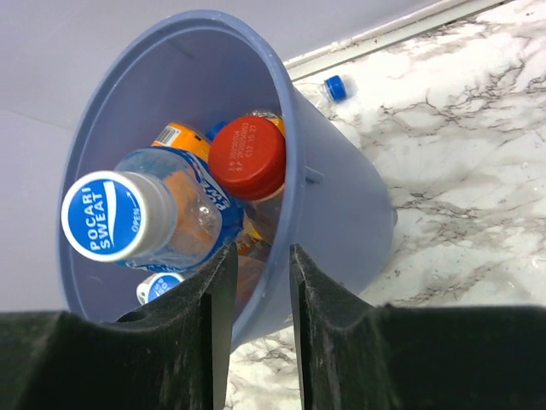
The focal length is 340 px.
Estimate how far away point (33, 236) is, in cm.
68.4
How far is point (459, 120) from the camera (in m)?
0.371
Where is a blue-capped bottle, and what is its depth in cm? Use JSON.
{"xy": [156, 213], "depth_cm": 11.3}
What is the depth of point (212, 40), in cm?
23.8
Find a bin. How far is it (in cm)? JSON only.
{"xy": [200, 70], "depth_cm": 27.6}
